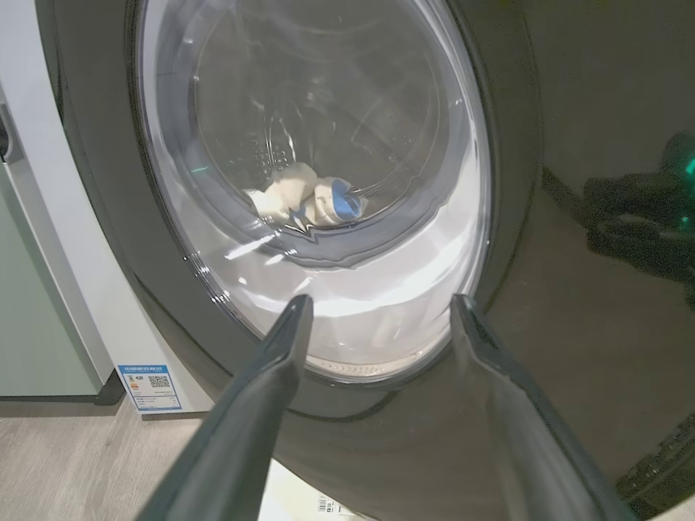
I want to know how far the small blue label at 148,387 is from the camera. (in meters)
0.573 meters
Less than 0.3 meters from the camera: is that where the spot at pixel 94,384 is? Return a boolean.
False
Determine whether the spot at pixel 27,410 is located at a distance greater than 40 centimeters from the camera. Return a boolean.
True
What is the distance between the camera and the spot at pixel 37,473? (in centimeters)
57.4 centimeters
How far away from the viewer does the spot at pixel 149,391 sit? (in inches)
22.8 inches
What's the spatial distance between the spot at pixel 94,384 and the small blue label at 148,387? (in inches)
3.2 inches
